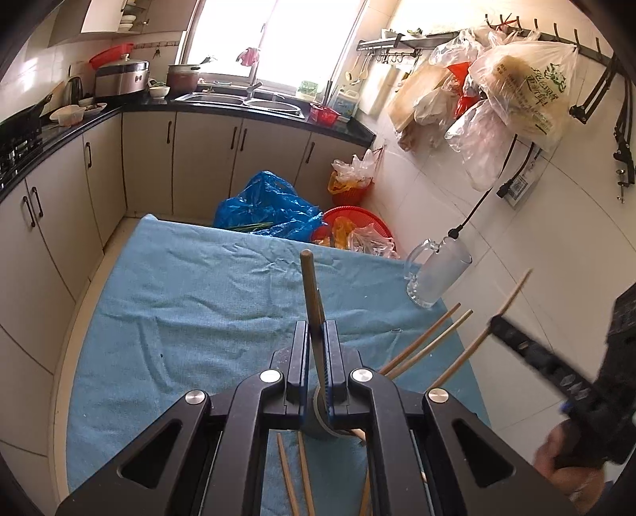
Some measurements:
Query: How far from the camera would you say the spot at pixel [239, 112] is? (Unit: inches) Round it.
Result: 40 inches
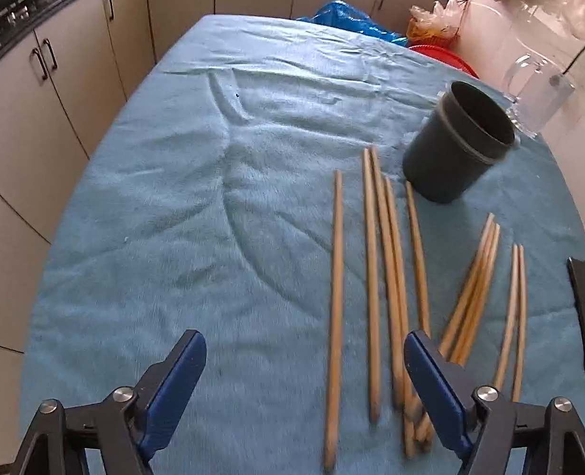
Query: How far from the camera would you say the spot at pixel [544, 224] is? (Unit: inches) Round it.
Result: 11 inches
